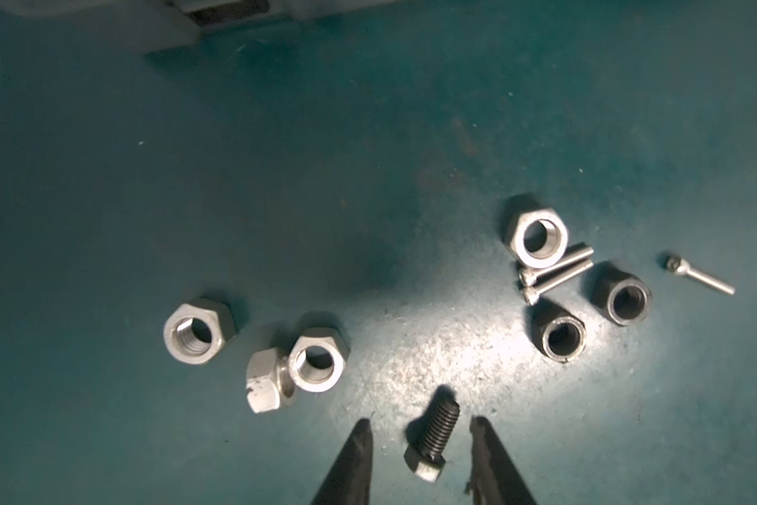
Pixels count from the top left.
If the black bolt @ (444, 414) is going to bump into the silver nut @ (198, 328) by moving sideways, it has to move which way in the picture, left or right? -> left
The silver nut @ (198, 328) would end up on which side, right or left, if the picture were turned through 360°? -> left
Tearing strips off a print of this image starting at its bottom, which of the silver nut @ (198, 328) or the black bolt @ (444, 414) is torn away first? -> the black bolt
